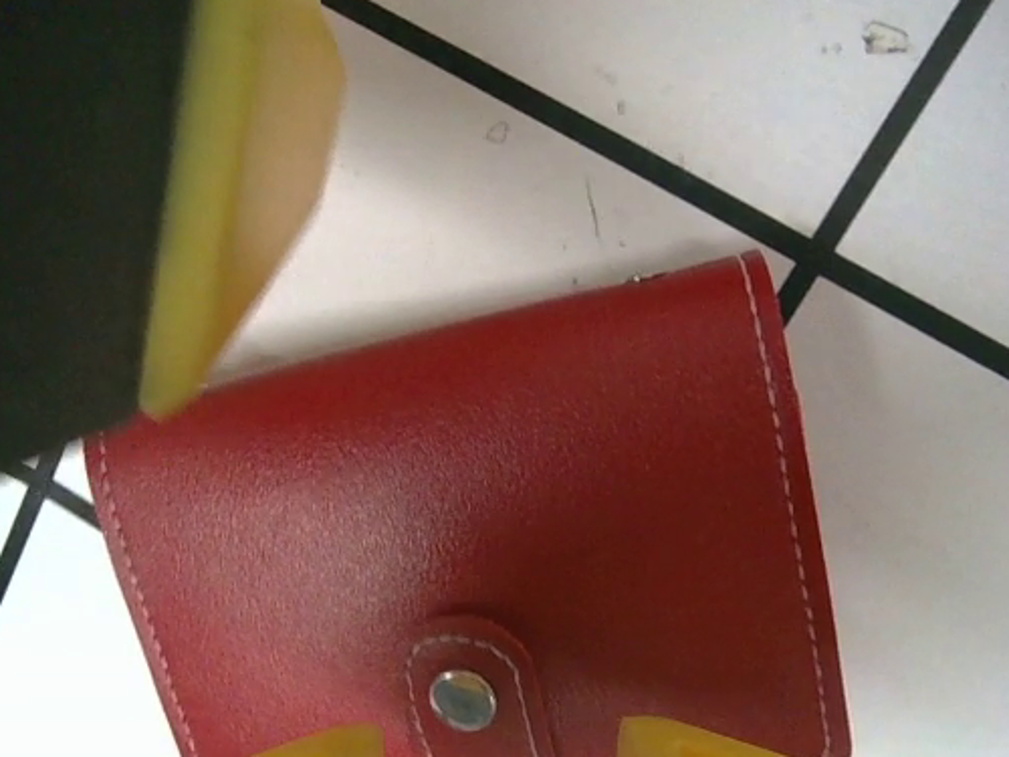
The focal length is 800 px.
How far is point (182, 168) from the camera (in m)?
0.050
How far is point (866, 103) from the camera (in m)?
0.114
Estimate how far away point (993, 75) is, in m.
0.111
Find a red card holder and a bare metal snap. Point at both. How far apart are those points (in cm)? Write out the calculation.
Red card holder: pixel (543, 503), depth ≈ 11.0 cm
Bare metal snap: pixel (463, 699), depth ≈ 11.3 cm
Offset in the image plane ≈ 3.0 cm
Depth offset = 11.3 - 11.0 = 0.3 cm
Straight-line distance = √(offset in the image plane² + depth offset²) = √(3.0² + 0.3²) = 3.0 cm
